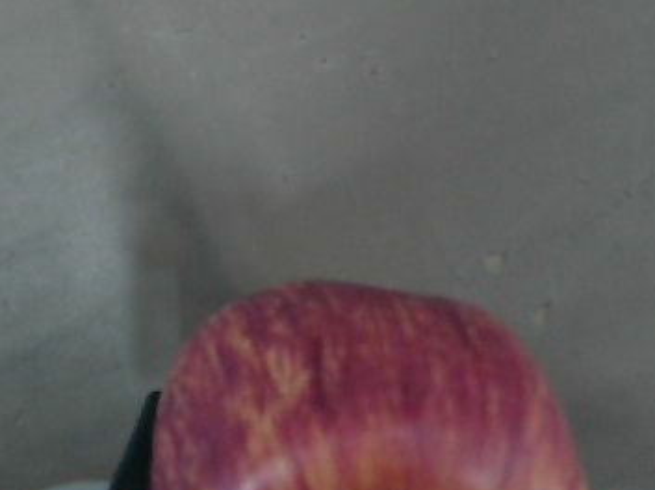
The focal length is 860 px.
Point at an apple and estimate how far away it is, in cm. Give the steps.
Pixel: (362, 448)
Endpoints: (153, 444), (572, 444)
Size in the image = 572 − 153 = 419 px
Actual size ≈ 5.5 cm
Distance = focal length × actual size ÷ size in the image = 860 × 5.5 ÷ 419 = 11.3 cm
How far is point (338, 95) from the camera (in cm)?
15.9
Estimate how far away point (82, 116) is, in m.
0.160
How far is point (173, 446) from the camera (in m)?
0.108
